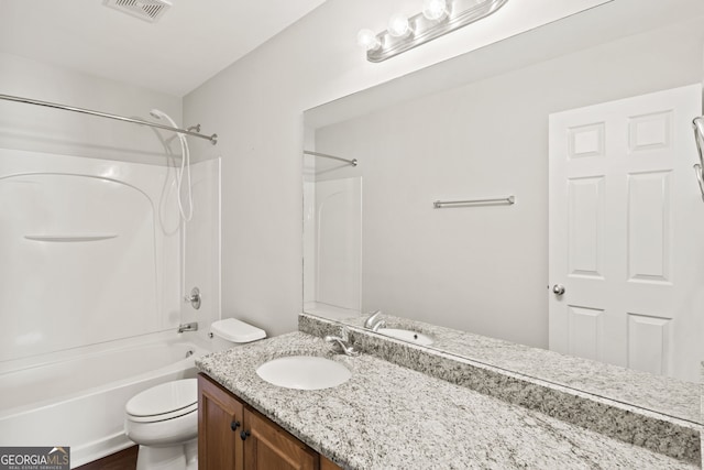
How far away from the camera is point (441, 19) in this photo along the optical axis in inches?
49.7

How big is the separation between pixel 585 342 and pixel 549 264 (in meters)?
0.23

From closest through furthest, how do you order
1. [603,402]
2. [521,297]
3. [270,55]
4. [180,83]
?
1. [603,402]
2. [521,297]
3. [270,55]
4. [180,83]

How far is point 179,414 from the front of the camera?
5.95ft

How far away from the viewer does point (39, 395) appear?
2.27 meters

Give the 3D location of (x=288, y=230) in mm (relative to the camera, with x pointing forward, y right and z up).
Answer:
(1954, -348, 24)

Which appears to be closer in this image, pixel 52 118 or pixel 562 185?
pixel 562 185

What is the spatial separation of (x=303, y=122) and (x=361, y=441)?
4.95 ft

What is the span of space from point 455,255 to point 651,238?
54 centimetres

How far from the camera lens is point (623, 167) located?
0.91 meters

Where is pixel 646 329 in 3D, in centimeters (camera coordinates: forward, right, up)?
(89, 74, -24)

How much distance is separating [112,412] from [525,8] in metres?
2.80

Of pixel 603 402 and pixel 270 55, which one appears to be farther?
pixel 270 55

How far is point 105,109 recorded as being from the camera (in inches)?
103

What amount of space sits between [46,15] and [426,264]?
2.29 m

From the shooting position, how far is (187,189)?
114 inches

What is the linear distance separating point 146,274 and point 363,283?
208 cm

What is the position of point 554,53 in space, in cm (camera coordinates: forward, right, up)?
(104, 60, 53)

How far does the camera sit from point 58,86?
7.90 feet

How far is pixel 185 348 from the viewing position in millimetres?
2773

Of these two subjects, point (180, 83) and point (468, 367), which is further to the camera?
point (180, 83)

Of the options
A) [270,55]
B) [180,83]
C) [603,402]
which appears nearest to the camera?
[603,402]

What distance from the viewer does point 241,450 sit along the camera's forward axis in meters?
1.20
